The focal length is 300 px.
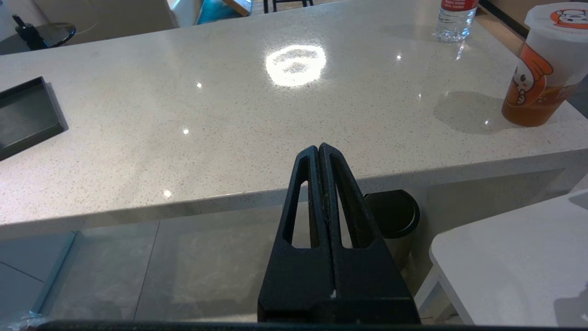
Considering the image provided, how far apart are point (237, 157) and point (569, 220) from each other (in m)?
0.505

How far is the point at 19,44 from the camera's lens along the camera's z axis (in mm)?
1544

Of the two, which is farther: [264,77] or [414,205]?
[414,205]

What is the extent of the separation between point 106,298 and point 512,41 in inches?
109.10

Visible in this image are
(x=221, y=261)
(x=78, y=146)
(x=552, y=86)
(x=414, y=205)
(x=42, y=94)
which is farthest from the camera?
(x=221, y=261)

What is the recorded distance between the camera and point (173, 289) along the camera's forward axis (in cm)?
115.4

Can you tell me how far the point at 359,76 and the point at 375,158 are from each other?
0.202m

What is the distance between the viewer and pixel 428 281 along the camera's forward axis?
48.1 cm

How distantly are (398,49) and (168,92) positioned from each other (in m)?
0.466

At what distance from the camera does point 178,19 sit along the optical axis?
1987mm

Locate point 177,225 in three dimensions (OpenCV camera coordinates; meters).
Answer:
(-0.534, 0.262, 1.344)

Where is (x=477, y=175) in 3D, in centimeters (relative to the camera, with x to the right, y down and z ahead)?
(25.5, 1.1, 40.2)

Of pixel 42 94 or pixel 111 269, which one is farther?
pixel 111 269

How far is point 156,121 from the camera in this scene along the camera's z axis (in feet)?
1.724

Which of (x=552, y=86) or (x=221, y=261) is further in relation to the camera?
(x=221, y=261)

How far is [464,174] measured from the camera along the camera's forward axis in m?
0.398

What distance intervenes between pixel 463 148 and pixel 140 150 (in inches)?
19.32

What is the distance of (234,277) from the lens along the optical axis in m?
1.159

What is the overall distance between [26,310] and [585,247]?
1565 mm

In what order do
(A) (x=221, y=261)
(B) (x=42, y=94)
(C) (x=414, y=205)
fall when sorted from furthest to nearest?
(A) (x=221, y=261)
(C) (x=414, y=205)
(B) (x=42, y=94)

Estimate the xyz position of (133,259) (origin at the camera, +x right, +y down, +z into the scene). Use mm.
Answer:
(-690, 395, 1255)

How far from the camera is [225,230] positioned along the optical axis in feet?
4.259

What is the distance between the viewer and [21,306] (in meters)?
1.036
